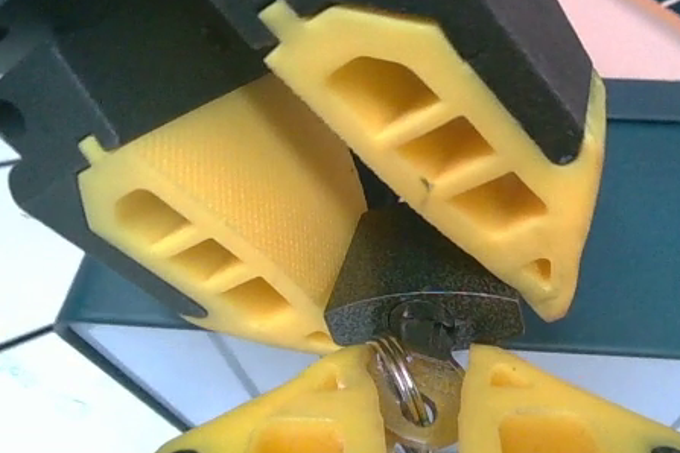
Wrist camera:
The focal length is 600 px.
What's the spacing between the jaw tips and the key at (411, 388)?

Close to 5 millimeters.

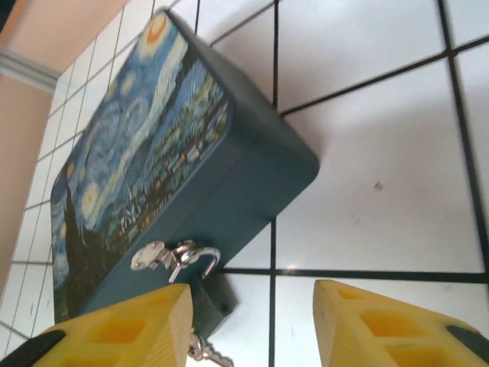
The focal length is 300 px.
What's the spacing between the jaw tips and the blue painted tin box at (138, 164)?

Close to 94 millimeters.

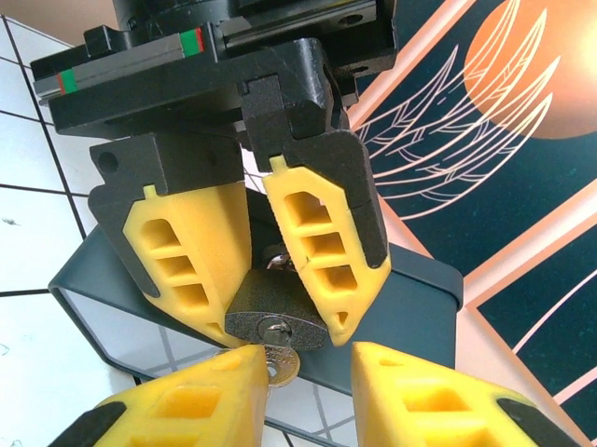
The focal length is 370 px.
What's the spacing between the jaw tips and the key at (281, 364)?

Close to 31 millimeters.

